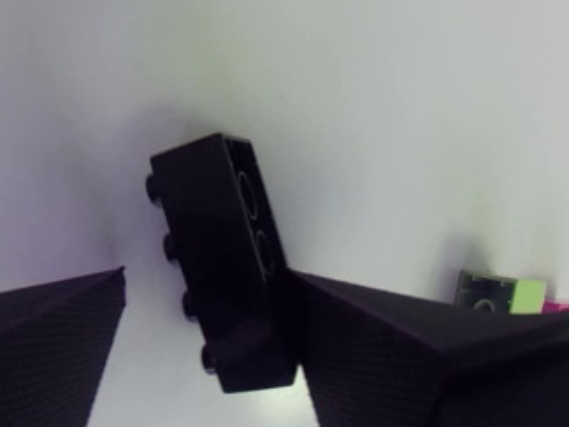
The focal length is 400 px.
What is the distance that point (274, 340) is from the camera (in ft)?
0.333

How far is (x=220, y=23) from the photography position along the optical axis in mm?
121

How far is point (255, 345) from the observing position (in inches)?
3.97

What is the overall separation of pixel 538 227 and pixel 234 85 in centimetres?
14.6

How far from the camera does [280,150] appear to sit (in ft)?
0.415

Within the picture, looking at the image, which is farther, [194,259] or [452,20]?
[452,20]

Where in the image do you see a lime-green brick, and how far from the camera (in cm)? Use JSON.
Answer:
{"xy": [503, 296], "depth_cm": 12.1}

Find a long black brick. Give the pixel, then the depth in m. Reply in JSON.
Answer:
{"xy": [222, 238], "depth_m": 0.105}

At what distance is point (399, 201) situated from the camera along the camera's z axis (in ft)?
0.451

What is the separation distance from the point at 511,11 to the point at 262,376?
0.191 metres

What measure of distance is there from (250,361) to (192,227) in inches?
1.55

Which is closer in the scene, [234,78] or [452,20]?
[234,78]

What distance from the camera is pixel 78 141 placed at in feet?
0.363

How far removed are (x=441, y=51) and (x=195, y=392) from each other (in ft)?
0.507

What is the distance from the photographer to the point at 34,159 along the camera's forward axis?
107 mm

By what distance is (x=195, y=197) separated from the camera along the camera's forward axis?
0.108 m

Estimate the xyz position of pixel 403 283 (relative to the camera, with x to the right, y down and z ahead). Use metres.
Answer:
(0.043, 0.025, 0.138)

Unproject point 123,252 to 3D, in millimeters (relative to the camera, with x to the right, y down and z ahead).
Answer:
(-48, 12, 115)

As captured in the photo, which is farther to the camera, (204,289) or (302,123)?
(302,123)
